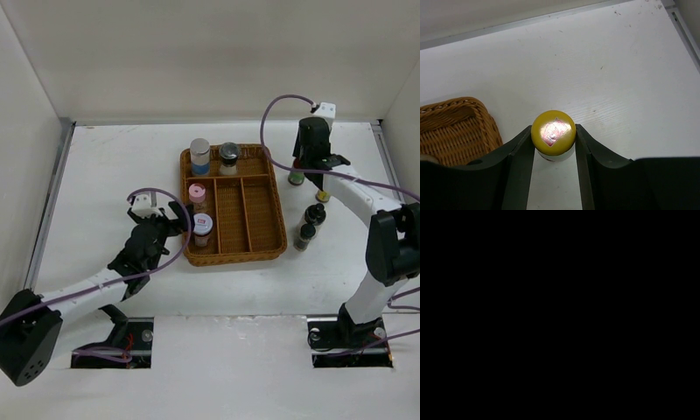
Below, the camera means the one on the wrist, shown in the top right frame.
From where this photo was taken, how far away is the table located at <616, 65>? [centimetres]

34.7

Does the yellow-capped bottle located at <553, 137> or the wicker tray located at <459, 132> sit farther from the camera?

wicker tray

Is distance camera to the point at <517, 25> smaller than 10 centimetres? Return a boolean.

False

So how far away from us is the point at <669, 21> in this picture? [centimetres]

37.7

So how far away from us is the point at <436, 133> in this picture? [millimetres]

298

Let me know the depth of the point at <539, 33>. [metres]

0.363

